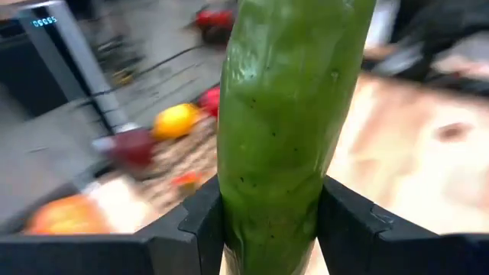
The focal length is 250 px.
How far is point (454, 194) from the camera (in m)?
0.35
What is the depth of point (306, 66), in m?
0.07
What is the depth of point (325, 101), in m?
0.07
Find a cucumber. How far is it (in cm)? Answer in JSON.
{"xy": [291, 69], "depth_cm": 6.6}
